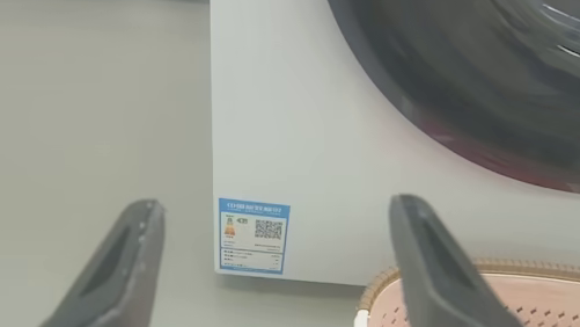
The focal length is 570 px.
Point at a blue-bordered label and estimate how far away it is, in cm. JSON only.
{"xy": [254, 220], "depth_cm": 55.1}
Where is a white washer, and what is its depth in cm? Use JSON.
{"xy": [372, 128], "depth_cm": 46.3}
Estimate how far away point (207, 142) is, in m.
0.81
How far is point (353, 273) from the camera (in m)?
0.60
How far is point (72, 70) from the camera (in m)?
0.92
